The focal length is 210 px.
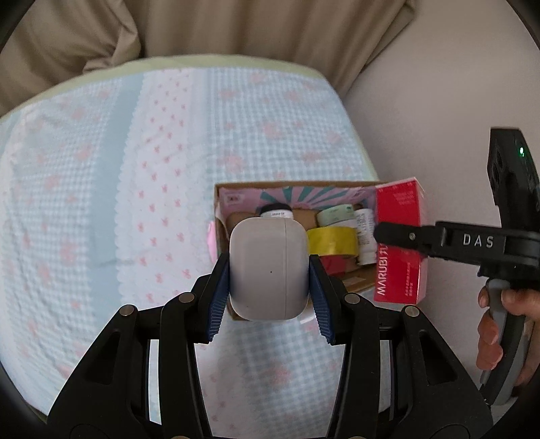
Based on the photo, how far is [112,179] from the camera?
1.035ft

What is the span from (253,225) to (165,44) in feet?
2.423

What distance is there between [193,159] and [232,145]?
0.085 meters

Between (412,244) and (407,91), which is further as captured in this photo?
(407,91)

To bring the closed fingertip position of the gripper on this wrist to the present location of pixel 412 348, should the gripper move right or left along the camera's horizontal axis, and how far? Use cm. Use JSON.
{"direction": "right", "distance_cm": 4.4}

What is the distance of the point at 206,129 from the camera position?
403mm

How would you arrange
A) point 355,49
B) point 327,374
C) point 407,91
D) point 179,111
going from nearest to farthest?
point 327,374, point 179,111, point 407,91, point 355,49

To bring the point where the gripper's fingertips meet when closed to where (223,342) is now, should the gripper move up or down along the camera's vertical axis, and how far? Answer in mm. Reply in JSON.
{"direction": "down", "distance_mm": 180}

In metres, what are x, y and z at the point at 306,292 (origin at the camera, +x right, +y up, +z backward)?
(0.019, -0.044, -0.100)

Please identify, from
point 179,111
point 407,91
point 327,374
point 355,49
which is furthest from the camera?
point 355,49

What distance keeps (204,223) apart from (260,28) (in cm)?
67.7

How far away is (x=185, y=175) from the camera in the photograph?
1.173ft

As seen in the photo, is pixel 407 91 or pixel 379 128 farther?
pixel 379 128

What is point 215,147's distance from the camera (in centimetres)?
39.3

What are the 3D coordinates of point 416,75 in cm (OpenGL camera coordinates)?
(45.9, 41.2, -42.8)

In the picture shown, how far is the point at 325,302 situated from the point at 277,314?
3.6cm

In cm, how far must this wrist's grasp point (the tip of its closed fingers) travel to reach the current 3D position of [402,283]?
11.0

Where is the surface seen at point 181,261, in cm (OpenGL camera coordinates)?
(-14.4, -8.9, -30.7)

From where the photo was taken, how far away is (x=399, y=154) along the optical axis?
0.574 m

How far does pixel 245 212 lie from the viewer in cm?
35.1

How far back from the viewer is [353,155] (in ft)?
1.540

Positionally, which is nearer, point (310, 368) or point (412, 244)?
point (412, 244)

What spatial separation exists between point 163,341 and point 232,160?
1.213 feet

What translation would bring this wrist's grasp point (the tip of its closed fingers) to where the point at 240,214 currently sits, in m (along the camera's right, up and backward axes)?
(-0.050, 0.022, -0.221)

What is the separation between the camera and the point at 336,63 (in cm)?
65.0

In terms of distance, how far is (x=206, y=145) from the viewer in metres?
0.390

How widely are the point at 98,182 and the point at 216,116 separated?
292 mm
